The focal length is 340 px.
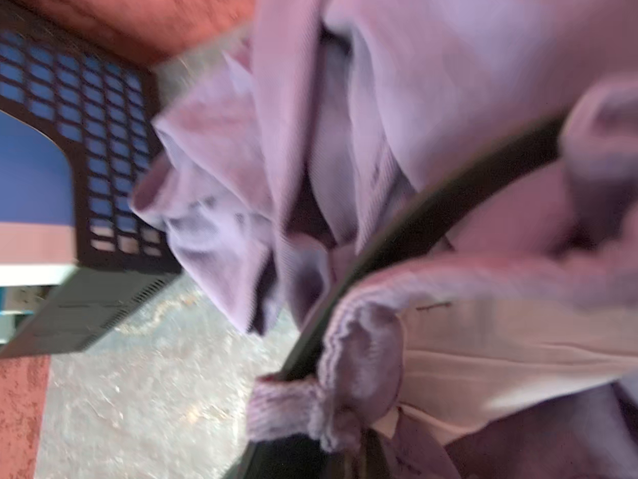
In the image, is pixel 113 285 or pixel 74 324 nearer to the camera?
pixel 113 285

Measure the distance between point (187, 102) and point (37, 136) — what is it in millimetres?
183

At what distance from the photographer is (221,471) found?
0.958 feet

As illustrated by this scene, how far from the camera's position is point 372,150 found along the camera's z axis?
0.549 feet

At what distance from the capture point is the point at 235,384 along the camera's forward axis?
0.969 feet

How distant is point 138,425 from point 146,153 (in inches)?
10.88

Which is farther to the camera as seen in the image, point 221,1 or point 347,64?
point 221,1

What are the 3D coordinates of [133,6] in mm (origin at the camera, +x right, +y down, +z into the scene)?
(-184, -218, 382)

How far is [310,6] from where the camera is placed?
0.175m

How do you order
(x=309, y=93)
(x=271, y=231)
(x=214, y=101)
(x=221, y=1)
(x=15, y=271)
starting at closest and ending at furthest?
1. (x=309, y=93)
2. (x=271, y=231)
3. (x=214, y=101)
4. (x=15, y=271)
5. (x=221, y=1)

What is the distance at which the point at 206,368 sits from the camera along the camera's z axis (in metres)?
0.324

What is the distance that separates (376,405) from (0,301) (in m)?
0.445

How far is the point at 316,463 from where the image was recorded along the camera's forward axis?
93 mm

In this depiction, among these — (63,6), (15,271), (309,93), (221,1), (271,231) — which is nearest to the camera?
(309,93)

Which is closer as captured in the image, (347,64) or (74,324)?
(347,64)

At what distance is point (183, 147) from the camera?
0.282 metres

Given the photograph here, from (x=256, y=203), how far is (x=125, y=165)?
8.42 inches

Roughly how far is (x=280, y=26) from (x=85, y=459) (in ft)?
1.766

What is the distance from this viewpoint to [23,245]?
328 millimetres

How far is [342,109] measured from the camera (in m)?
0.185

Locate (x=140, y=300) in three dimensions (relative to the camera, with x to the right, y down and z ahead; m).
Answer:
(-0.189, 0.063, 0.391)

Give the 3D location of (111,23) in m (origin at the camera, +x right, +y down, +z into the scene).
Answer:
(-0.224, -0.219, 0.416)

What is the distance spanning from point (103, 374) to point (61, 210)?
217 mm
